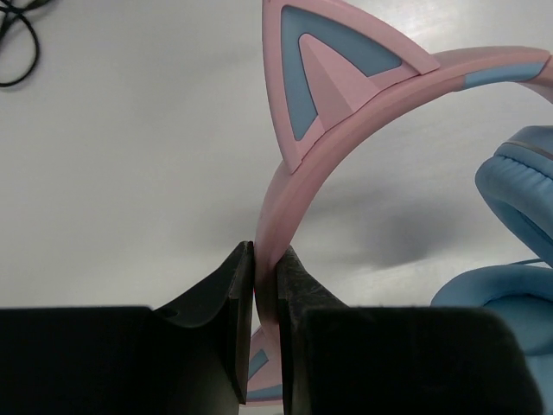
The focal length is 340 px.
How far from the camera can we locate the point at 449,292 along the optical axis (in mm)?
183

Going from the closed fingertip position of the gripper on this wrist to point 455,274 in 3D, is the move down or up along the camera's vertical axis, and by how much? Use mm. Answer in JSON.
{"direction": "down", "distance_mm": 36}

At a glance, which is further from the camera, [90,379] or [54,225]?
[54,225]

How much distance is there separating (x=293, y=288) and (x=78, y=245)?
267mm

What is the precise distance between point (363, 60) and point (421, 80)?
0.018m

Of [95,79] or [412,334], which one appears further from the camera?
[95,79]

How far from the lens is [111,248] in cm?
29.1

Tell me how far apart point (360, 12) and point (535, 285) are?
16.1cm

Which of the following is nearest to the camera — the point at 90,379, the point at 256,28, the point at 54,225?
the point at 90,379

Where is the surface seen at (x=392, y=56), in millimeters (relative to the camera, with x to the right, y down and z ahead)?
(33, -45, 97)

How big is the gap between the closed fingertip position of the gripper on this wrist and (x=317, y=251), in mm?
140

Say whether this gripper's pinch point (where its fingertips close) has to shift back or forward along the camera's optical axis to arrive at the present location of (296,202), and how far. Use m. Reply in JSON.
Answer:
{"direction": "back", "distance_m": 0.035}

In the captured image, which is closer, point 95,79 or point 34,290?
point 95,79

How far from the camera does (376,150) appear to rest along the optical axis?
268 mm

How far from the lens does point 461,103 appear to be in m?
0.260

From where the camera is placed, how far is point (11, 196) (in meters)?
0.287

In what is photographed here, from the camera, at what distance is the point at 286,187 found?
4.45 inches

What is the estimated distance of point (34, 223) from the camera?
0.952 feet

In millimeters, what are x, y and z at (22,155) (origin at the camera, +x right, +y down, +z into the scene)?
(-216, -48, 281)

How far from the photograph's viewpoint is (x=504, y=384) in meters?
0.029

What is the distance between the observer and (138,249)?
0.950 feet

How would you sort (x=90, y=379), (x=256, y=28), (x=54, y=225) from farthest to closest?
(x=54, y=225) > (x=256, y=28) > (x=90, y=379)

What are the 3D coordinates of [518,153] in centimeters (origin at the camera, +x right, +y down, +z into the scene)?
(9.4, -2.3, 13.1)

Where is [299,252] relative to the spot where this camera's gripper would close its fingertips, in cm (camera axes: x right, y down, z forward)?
(2.3, 1.7, 13.4)

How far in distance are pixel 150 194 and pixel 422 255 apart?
23.2 cm

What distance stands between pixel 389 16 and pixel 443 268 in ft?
0.668

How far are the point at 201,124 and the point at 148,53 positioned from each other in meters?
0.069
